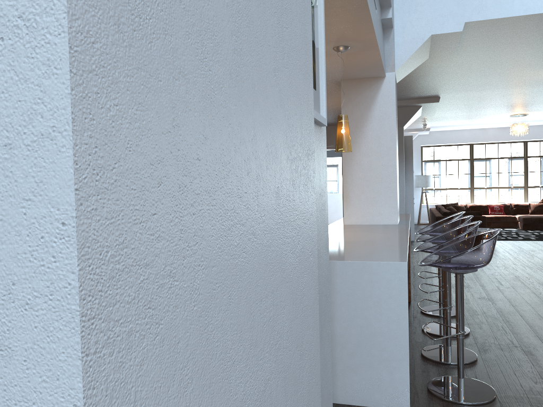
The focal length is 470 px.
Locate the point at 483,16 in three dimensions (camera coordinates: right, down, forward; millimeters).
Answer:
(2209, -1950, 4892)

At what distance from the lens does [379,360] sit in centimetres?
273

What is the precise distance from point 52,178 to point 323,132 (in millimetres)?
1261

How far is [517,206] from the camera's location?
44.8 ft

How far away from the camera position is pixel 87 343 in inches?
9.3

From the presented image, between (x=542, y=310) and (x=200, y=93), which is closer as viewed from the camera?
(x=200, y=93)

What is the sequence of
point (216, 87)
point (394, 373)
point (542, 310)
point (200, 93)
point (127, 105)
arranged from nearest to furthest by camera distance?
1. point (127, 105)
2. point (200, 93)
3. point (216, 87)
4. point (394, 373)
5. point (542, 310)

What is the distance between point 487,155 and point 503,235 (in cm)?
462

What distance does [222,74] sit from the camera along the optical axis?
16.2 inches

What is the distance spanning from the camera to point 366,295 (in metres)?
2.74

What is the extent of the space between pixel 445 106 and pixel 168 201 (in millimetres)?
10921

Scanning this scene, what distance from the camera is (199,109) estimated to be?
366 millimetres

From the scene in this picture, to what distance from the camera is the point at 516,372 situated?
320 cm

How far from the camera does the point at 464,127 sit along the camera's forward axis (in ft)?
47.1

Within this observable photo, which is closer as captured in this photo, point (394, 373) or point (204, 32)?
point (204, 32)

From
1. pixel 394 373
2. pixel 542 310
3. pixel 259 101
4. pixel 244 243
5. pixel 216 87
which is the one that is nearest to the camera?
pixel 216 87

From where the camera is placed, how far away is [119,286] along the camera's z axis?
0.86 feet

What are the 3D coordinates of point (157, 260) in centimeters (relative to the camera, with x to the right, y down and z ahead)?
(-7, 4, 30)

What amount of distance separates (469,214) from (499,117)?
3.35m

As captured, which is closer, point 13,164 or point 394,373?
point 13,164

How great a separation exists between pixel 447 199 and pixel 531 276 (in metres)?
9.39

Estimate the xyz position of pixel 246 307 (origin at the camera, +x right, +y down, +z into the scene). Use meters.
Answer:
(-0.02, 0.10, 0.46)

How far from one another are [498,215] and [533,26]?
917 centimetres
